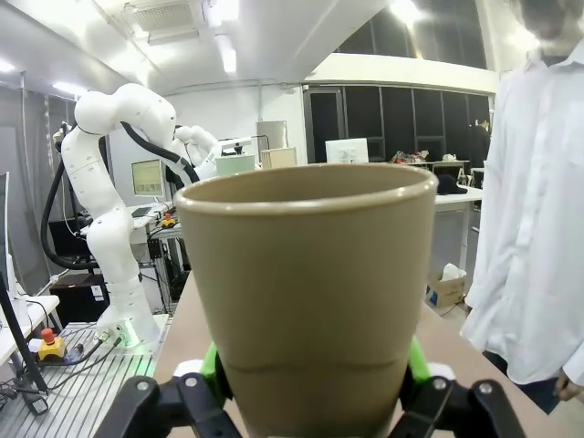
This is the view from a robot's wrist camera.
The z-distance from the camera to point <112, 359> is 78.2 cm.
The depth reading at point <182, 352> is 61.3 cm.
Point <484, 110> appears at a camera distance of 611.2 cm.
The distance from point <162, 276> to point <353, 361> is 266.5 cm.
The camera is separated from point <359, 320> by 7.5 cm.
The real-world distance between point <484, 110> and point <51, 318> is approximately 820.2 cm.
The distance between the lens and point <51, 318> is 201.1 cm.
